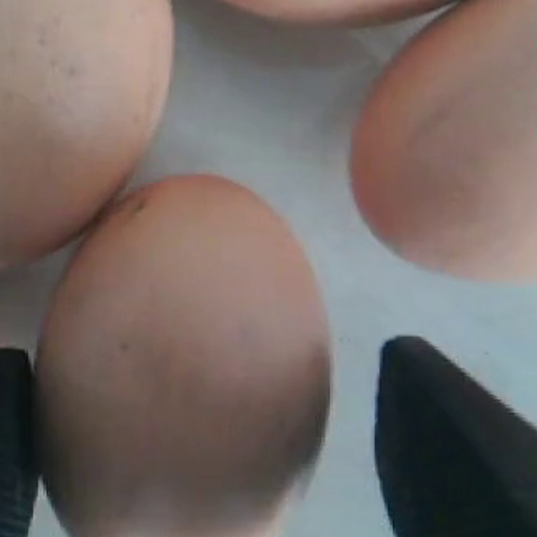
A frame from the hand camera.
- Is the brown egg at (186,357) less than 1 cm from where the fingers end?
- Nope.
